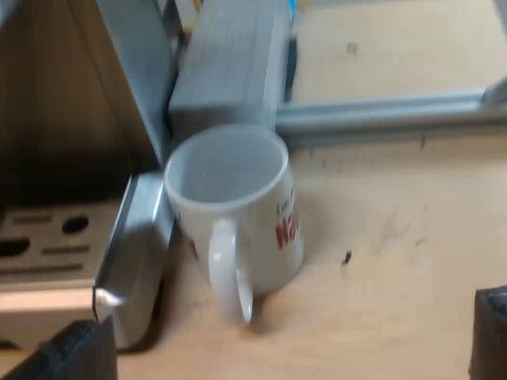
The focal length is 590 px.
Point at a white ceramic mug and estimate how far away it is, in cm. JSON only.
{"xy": [250, 231], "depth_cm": 36.5}
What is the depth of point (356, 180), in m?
0.48
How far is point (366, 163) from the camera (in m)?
0.50
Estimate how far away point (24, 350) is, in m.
0.41
